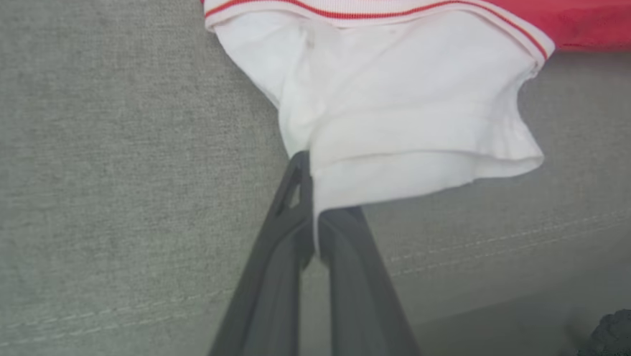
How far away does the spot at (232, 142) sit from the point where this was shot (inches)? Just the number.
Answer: 6.0
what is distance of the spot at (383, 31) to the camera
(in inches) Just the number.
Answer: 6.0
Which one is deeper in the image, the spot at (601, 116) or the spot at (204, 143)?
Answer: spot at (601, 116)
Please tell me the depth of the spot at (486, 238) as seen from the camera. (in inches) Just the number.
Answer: 6.7
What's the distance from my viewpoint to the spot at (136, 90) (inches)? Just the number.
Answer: 5.9
